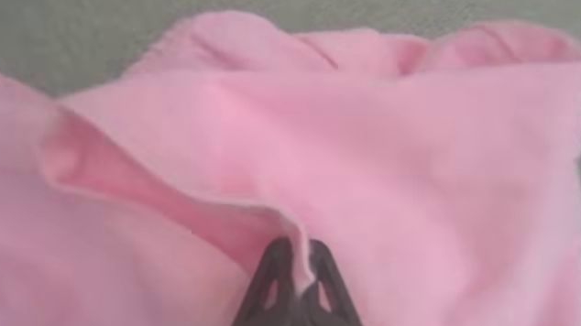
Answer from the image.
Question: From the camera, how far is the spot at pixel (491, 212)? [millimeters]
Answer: About 135 millimeters.

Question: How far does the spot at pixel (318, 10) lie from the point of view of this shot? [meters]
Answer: I'd say 0.19 meters.

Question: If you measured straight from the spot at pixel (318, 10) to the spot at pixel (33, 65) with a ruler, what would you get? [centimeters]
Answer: 11 centimeters

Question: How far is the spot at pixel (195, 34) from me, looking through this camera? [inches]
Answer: The spot at pixel (195, 34) sits about 6 inches away.

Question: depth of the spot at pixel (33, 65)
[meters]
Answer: 0.15 meters from the camera.

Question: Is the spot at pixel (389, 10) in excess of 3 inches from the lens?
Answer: yep

